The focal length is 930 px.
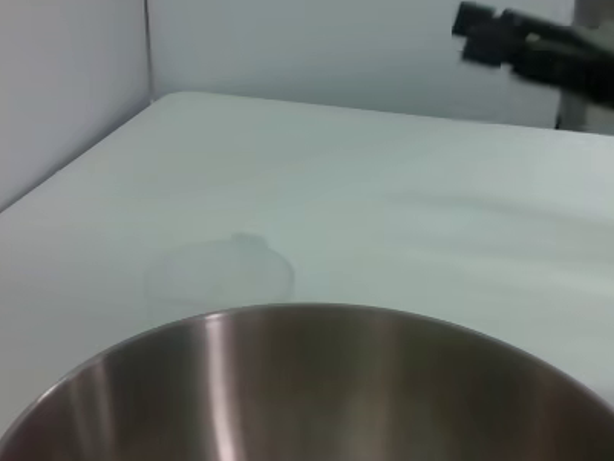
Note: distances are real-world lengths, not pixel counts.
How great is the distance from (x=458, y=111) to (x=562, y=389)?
57.5cm

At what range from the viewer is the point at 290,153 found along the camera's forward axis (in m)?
0.771

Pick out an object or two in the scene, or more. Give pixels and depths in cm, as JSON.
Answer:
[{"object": "grain cup", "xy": [221, 273], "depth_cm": 59.3}]

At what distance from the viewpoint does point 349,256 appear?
2.017 ft

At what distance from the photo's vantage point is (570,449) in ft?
1.133

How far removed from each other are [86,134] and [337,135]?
21.6 centimetres

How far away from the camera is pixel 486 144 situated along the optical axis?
31.15 inches

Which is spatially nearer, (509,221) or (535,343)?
(535,343)

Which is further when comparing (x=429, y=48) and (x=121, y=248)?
(x=429, y=48)

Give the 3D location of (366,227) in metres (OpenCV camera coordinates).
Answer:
(0.042, -0.002, 0.654)

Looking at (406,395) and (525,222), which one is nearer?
(406,395)

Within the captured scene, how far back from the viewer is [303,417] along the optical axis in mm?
391

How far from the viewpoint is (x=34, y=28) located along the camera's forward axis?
690 millimetres

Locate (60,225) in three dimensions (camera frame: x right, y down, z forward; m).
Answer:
(-0.173, -0.003, 0.648)

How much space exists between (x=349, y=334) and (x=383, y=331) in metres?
0.014

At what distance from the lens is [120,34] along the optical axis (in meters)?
0.833

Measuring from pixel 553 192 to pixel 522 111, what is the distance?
205 millimetres

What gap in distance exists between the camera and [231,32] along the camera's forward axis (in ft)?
2.915
